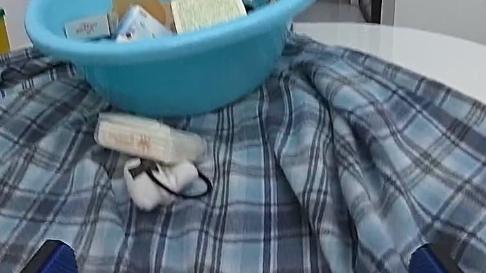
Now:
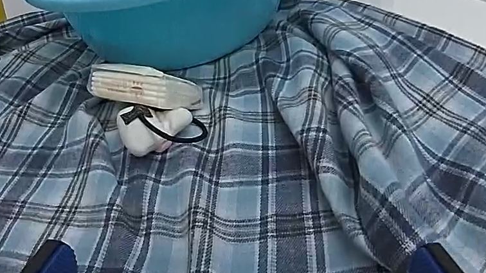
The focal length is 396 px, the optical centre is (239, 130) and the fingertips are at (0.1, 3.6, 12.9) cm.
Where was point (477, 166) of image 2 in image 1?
[470, 225]
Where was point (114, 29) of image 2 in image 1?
[121, 79]
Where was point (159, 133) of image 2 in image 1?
[166, 189]
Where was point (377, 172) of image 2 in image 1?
[375, 237]
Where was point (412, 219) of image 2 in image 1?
out of view
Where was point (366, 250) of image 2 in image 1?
out of view
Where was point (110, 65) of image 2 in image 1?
[116, 115]
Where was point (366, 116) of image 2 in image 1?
[365, 176]
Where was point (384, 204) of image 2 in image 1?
[380, 269]
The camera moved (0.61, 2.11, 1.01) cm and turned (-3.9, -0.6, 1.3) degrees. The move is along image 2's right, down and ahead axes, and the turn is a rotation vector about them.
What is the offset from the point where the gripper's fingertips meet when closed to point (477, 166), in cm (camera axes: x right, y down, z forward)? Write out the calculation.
In image 1: (470, 225)
Lens distortion: too large to triangulate
Depth ≈ 21.2 cm
Right of the camera ≈ 14.7 cm
Down from the camera ≈ 2.2 cm
From the fingertips = (right, down, depth) − fingertips = (14.7, 2.2, 21.2) − (0.1, 3.6, 12.9) = (14.6, -1.4, 8.3) cm
Between the fingers? no
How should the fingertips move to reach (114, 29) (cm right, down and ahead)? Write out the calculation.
In image 1: (121, 79)
Lens distortion: too large to triangulate
Depth ≈ 31.0 cm
Right of the camera ≈ -10.4 cm
Down from the camera ≈ -8.4 cm
From the fingertips = (right, down, depth) − fingertips = (-10.4, -8.4, 31.0) − (0.1, 3.6, 12.9) = (-10.5, -12.0, 18.1) cm
Between the fingers? no
